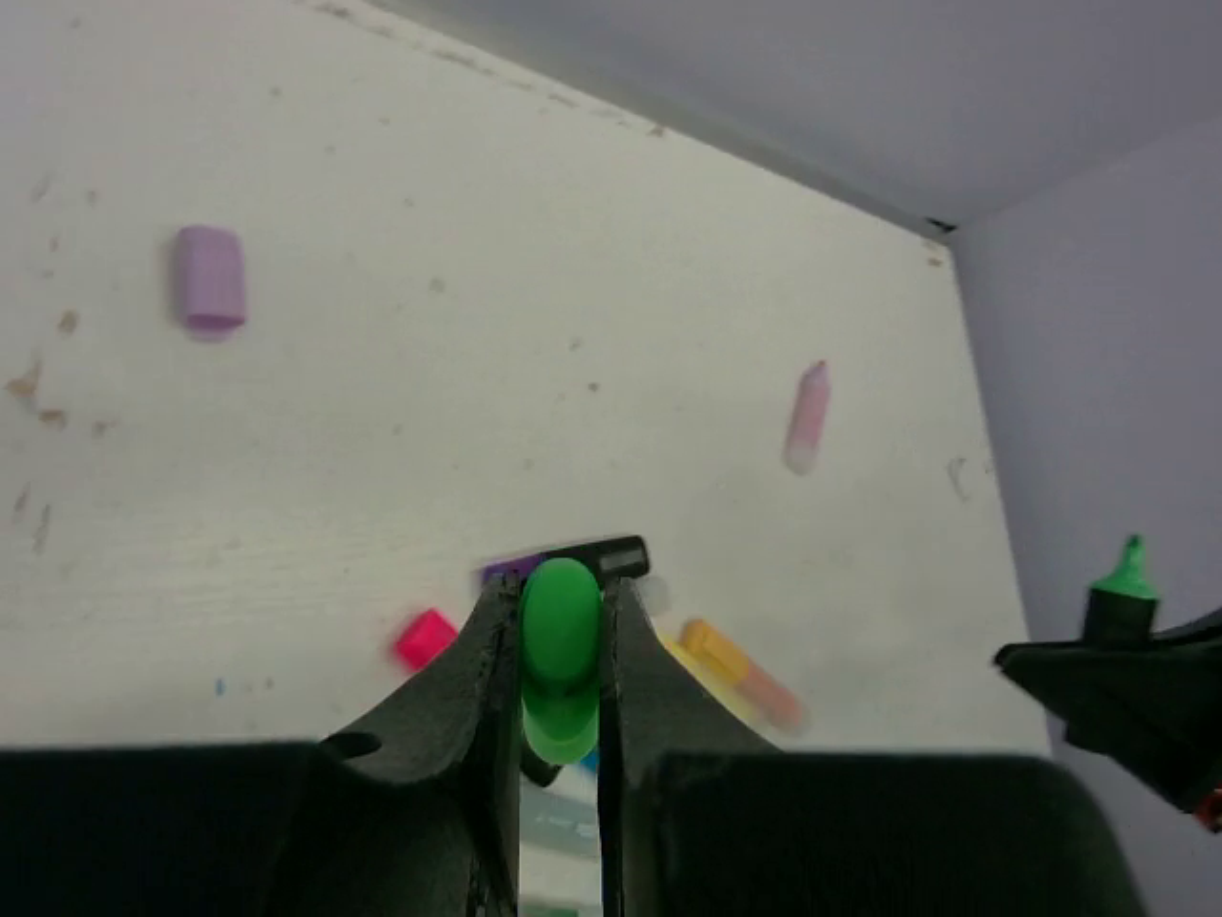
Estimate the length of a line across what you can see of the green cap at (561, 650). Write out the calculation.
Actual size ≈ 3.5 cm
Edge pixels: (561, 558), (561, 763)
Apparent size = 763 − 558 = 205 px
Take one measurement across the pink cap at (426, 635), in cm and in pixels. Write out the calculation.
Actual size ≈ 2.4 cm
Edge pixels: (403, 659), (444, 618)
Apparent size = √((444 − 403)² + (659 − 618)²) = 58 px
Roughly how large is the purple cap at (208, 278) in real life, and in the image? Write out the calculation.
Actual size ≈ 4.5 cm
Edge pixels: (206, 229), (212, 339)
Apparent size = √((212 − 206)² + (339 − 229)²) = 110 px
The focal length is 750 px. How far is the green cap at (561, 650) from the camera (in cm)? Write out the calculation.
Distance from the camera = focal length × actual size ÷ apparent size = 750 × 3.5 ÷ 205 = 12.8 cm
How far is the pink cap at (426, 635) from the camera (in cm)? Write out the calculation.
Distance from the camera = focal length × actual size ÷ apparent size = 750 × 2.4 ÷ 58 = 31.0 cm
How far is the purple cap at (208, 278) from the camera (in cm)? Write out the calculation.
Distance from the camera = focal length × actual size ÷ apparent size = 750 × 4.5 ÷ 110 = 30.7 cm
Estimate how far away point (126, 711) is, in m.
0.268
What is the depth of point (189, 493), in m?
0.296
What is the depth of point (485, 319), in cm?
40.5
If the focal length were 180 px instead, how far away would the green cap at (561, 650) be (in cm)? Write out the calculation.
Distance from the camera = focal length × actual size ÷ apparent size = 180 × 3.5 ÷ 205 = 3.1 cm
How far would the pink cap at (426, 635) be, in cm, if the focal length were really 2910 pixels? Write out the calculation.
Distance from the camera = focal length × actual size ÷ apparent size = 2910 × 2.4 ÷ 58 = 120.4 cm
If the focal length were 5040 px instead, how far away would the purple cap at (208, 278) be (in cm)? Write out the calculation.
Distance from the camera = focal length × actual size ÷ apparent size = 5040 × 4.5 ÷ 110 = 206.2 cm
